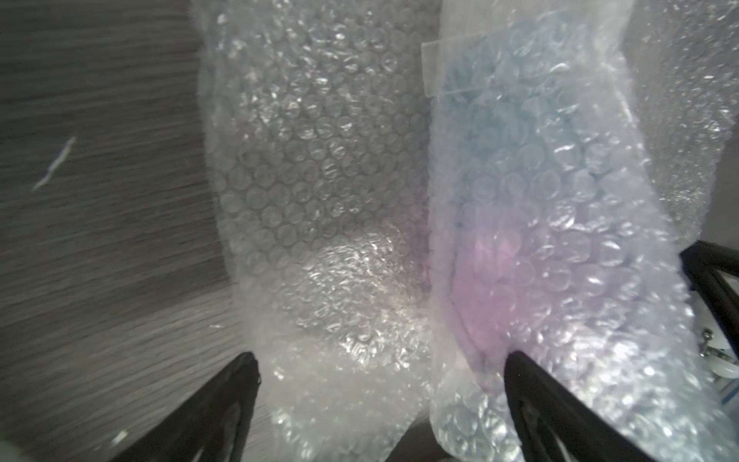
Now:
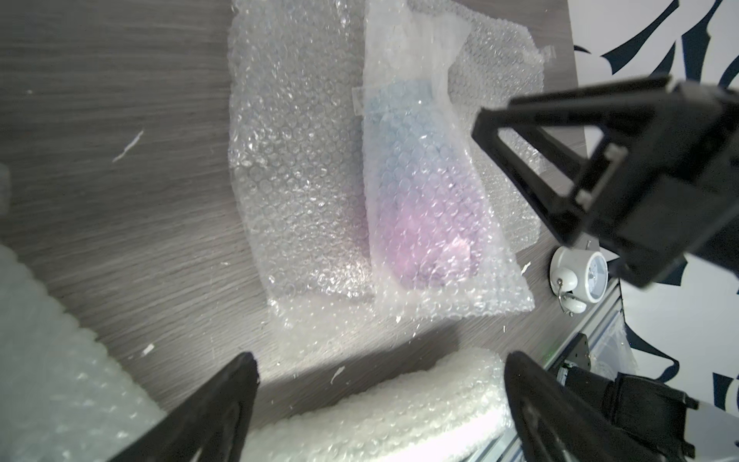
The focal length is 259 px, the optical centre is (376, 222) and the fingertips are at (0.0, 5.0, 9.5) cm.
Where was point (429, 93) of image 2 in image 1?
[588, 46]
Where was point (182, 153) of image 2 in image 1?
[139, 170]
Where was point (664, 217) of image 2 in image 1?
out of view
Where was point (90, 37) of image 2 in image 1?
out of view
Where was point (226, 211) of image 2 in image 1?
[213, 254]
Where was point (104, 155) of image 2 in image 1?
[19, 180]
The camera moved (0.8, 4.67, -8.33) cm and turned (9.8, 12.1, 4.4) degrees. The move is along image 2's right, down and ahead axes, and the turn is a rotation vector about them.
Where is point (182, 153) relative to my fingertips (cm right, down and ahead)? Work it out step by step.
Same point in image 1: (139, 170)
Lens distortion: small
Without the rotation = (139, 170) rotated by (-9.8, -12.1, -4.4) degrees = (15, 233)
Parallax in x = 15 - 182 = -167 px
Pixels from centre = 15 - 376 = -361 px
Depth = (focal length * move right - pixels from centre * move ahead) / parallax = (259 * 0.8 - (-361) * (-8.33)) / (-167) = (207.2 - 3007.13) / (-167) = -2799.93 / (-167) = 16.8 cm
Right of the camera: about -12.7 cm
Down from the camera: about -4.2 cm
From the fingertips = (right, down, depth) - fingertips = (-12.7, -4.2, 16.8) - (0.0, 5.0, 9.5) = (-12.7, -9.2, 7.3) cm
If I closed now, would that point be between the fingertips? no
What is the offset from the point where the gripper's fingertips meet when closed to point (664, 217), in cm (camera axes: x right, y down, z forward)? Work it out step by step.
Same point in image 1: out of view, so can't triangulate
Depth: about 9.4 cm
Right of the camera = (x - centre x) * depth / focal length = (664 - 376) * 9.4 / 259 = 10.5 cm
Down from the camera = (y - centre y) * depth / focal length = (217 - 222) * 9.4 / 259 = -0.2 cm
From the fingertips = (right, down, depth) - fingertips = (10.5, -0.2, 9.4) - (0.0, 5.0, 9.5) = (10.5, -5.2, -0.1) cm
If I closed now, would that point be between the fingertips? no
